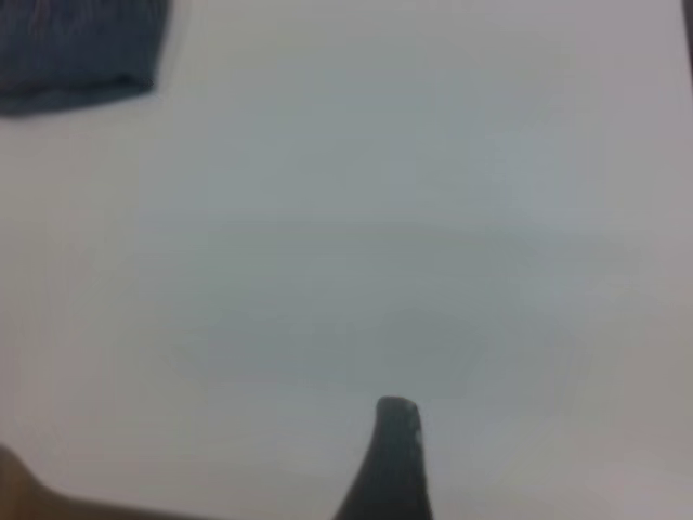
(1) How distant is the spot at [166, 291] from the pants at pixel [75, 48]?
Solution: 25 centimetres
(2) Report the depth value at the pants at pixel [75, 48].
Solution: 56 centimetres
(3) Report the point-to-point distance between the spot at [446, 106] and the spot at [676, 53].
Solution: 19 centimetres
